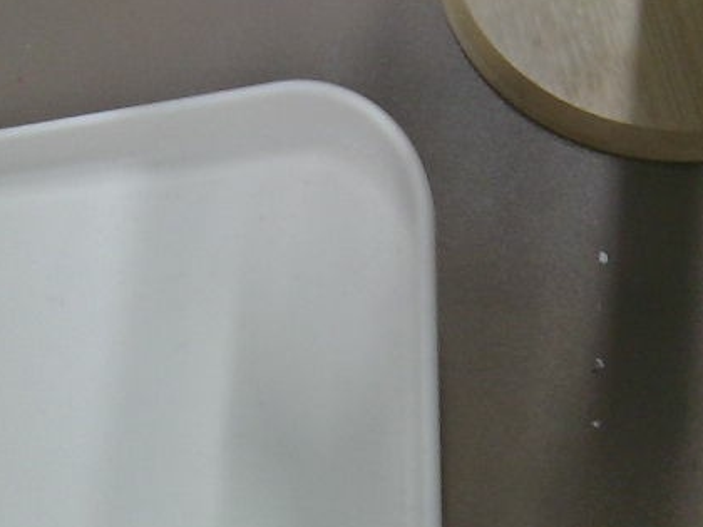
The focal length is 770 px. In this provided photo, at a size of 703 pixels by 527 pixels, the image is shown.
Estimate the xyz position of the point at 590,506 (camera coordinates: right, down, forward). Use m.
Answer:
(0.067, 0.068, 0.211)

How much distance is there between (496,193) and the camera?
0.234 m

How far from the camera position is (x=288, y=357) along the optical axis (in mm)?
203

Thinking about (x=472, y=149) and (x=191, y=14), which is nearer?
(x=472, y=149)

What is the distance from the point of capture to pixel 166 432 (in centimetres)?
20.6

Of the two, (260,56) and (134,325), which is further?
(260,56)

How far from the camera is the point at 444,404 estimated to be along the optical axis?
0.226 m

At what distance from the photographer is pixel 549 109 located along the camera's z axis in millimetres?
228

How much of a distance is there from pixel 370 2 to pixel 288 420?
0.139 meters

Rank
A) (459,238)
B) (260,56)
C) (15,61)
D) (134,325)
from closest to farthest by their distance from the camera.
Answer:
1. (134,325)
2. (459,238)
3. (260,56)
4. (15,61)

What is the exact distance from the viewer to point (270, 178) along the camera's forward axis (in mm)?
218

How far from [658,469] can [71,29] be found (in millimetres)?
242

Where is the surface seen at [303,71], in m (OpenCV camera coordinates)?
(-0.015, -0.063, 0.257)

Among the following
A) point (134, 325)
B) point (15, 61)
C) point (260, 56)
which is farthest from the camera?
point (15, 61)

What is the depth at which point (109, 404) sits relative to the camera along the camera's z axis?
211 millimetres

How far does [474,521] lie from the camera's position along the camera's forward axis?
0.218 meters

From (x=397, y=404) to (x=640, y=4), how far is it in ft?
0.435

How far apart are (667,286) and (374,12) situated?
12.6 cm

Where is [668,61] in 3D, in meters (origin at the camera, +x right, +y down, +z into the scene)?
(0.089, -0.057, 0.218)

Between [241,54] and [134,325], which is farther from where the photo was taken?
[241,54]

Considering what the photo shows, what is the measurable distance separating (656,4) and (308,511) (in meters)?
0.170

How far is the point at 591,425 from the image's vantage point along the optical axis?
0.215 meters
